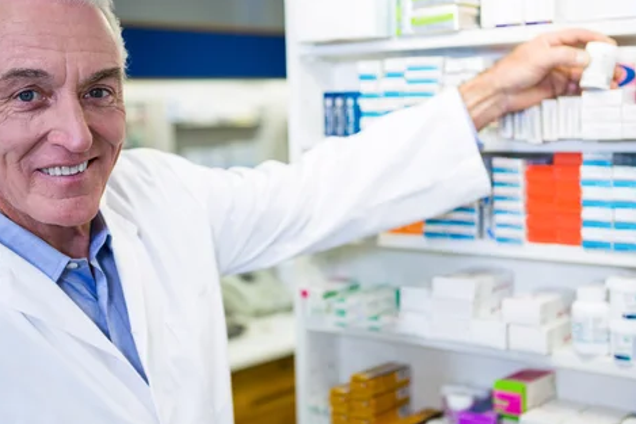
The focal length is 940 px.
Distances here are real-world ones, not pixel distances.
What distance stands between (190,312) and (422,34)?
1.01m

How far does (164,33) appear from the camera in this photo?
4.69m

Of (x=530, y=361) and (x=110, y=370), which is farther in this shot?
(x=530, y=361)

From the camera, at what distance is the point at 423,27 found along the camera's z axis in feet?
8.29

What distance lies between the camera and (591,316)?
2.35m

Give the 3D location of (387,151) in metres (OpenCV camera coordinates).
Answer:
(0.18, -0.16, 2.40)

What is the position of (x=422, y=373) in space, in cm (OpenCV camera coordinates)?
(33, 51, 298)

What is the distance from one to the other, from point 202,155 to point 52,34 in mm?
3639

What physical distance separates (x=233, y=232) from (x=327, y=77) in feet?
2.61

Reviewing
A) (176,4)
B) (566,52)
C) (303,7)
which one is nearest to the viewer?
(566,52)

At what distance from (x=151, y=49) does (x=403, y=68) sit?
91.6 inches

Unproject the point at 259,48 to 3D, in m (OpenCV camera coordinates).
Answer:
(-0.33, -0.94, 5.36)

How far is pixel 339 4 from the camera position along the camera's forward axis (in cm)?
263

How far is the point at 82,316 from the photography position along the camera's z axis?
6.17 ft

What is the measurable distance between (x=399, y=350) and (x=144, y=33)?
91.8 inches

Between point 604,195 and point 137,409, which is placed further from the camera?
point 604,195

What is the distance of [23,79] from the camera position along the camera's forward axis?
5.80 ft

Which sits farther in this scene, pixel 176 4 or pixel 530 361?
pixel 176 4

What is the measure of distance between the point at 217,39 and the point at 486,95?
289 cm

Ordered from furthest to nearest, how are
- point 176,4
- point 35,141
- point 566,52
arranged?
point 176,4 → point 566,52 → point 35,141

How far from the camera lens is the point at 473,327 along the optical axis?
8.32ft

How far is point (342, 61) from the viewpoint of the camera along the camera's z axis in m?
3.01

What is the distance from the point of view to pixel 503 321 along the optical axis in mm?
2489
